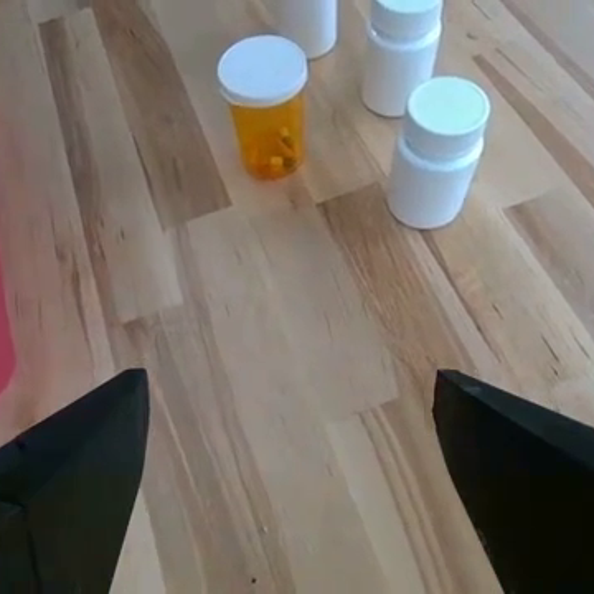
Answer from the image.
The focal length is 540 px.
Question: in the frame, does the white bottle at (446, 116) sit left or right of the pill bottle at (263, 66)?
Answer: Right

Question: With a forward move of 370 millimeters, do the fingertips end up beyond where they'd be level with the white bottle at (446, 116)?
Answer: Yes

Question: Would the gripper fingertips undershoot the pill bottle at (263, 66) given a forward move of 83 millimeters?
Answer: Yes

